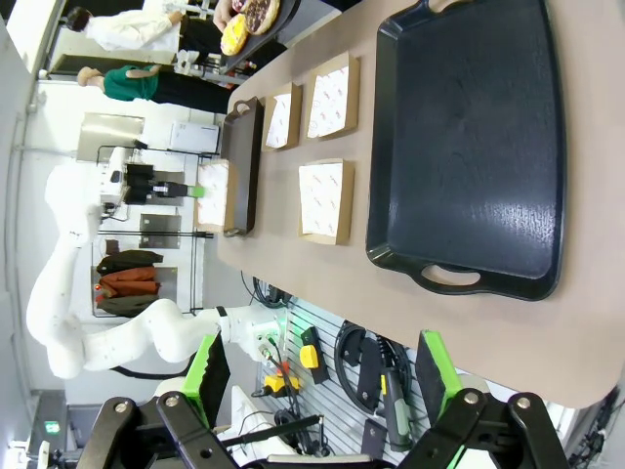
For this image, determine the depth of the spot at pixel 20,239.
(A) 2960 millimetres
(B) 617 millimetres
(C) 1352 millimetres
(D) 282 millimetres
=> A
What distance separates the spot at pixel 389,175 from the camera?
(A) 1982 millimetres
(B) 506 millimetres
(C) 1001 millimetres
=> B
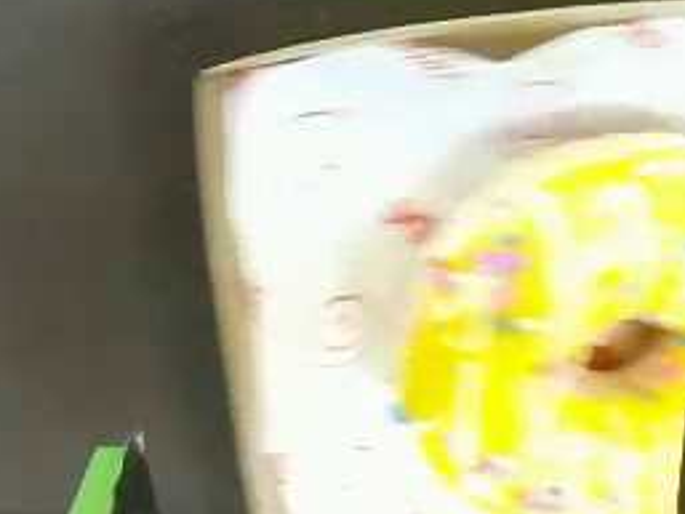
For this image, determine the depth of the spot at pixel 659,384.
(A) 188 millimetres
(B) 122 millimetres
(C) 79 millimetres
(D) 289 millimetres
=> A
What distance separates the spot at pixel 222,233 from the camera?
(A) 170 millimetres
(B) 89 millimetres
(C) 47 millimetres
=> A
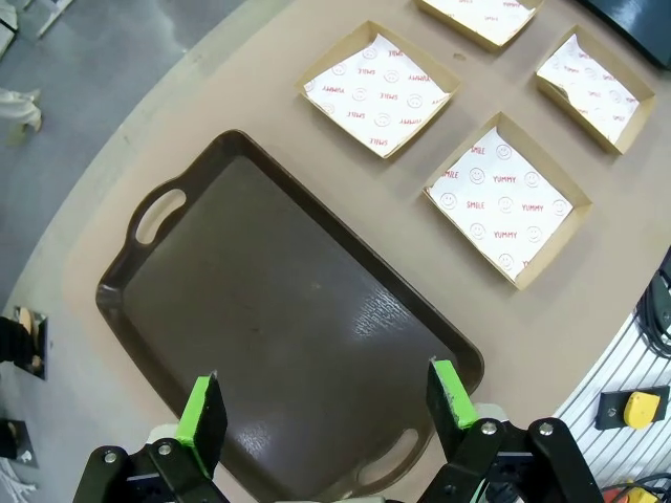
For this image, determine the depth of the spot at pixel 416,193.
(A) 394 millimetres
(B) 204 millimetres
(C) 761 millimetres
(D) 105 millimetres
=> A
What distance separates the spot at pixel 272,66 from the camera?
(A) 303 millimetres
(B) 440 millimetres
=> B
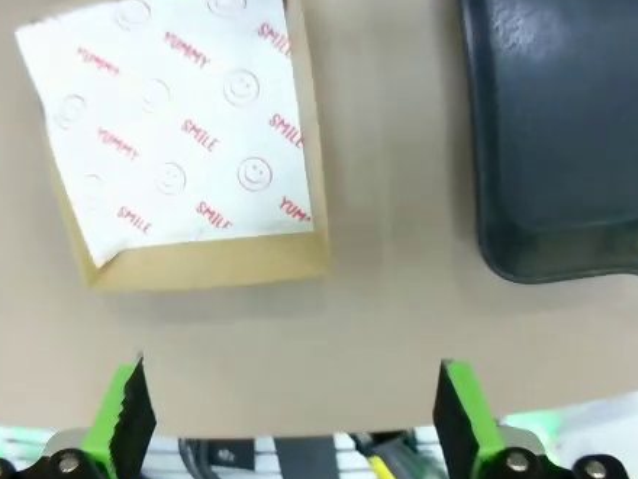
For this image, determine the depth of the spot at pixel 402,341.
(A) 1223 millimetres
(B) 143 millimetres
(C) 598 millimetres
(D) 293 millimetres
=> D
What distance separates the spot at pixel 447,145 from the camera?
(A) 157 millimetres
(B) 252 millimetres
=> B
